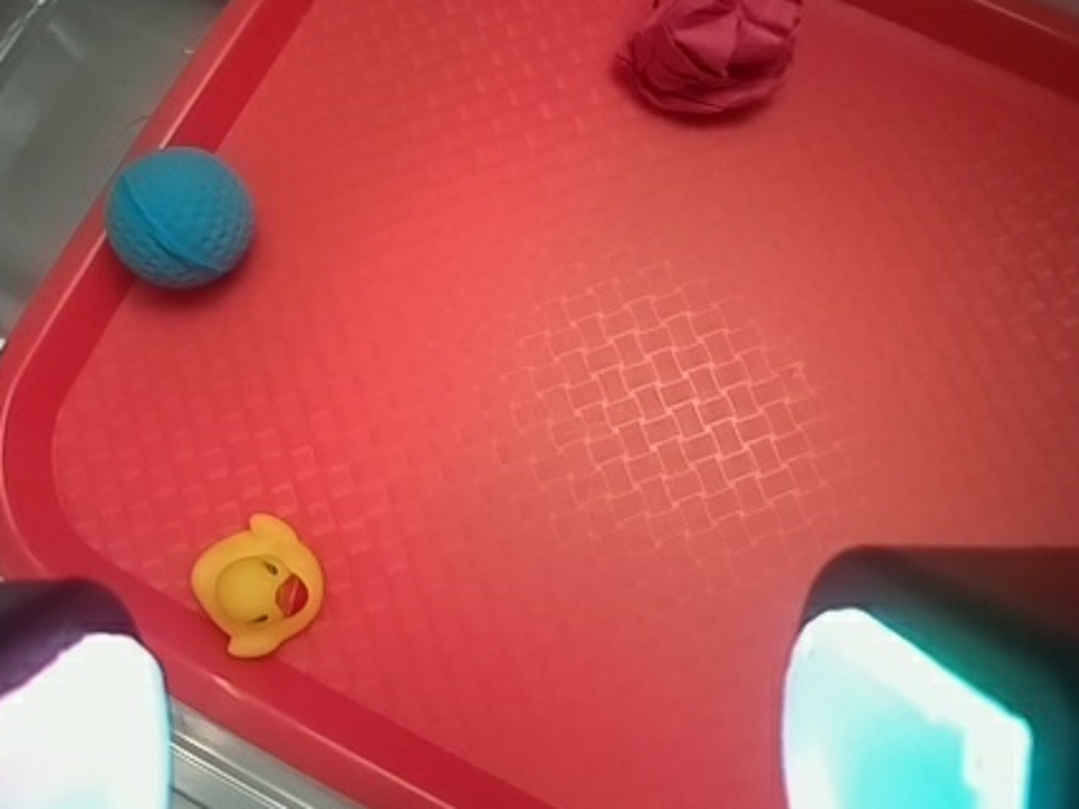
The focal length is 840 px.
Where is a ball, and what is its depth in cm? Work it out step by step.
Position in the image: (180, 213)
Edges: (107, 218), (253, 218)
Size in the image = 253 - 107 = 146 px
Physical size ≈ 4.1 cm
Depth = focal length × physical size / size in the image = 840 × 4.1 / 146 = 23.6 cm
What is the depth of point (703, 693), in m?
0.213
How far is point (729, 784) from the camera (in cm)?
20.7
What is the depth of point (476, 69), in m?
0.273
